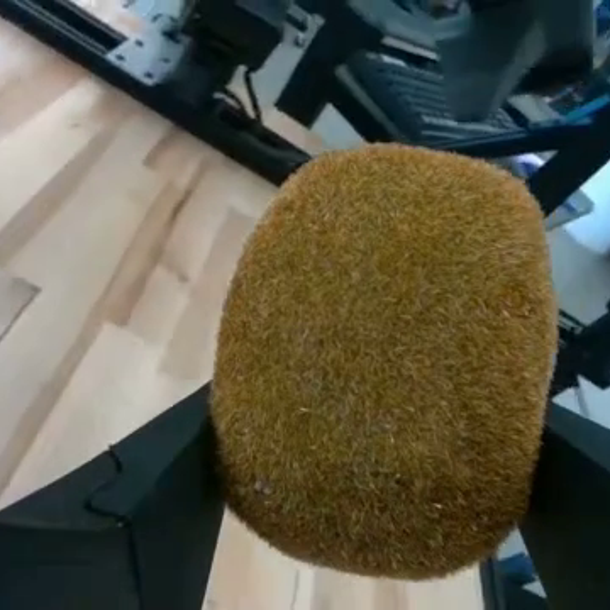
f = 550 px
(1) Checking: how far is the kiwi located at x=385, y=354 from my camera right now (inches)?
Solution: 3.0 inches
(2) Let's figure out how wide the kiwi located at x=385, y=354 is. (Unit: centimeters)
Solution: 4.7 centimeters
